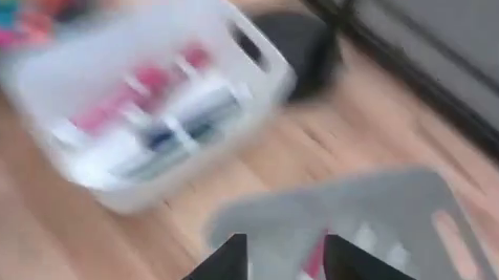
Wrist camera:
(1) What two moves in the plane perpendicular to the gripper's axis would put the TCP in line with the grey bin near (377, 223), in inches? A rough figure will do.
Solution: right by 4 inches, down by 4 inches
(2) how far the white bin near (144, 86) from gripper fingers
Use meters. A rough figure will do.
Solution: about 0.29 meters
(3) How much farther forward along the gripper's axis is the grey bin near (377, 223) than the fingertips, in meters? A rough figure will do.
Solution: about 0.20 meters
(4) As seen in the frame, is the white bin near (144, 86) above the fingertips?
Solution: yes
